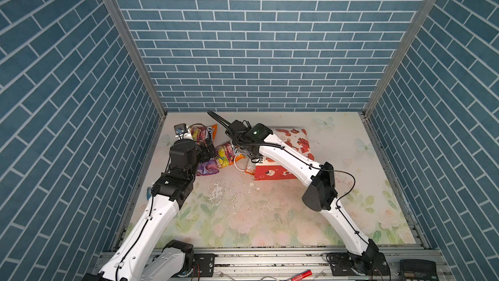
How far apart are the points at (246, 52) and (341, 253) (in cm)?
90.9
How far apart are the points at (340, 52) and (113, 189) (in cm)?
113.8
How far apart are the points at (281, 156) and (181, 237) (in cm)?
53.3
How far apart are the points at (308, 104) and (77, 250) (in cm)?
117.1
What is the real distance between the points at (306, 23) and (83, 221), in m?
1.089
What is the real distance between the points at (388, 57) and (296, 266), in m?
0.996
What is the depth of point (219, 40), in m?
0.954
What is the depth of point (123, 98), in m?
0.931
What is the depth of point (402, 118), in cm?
98.8
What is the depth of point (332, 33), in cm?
92.8
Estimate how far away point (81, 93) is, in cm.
70.1
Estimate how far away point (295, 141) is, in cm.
93.7
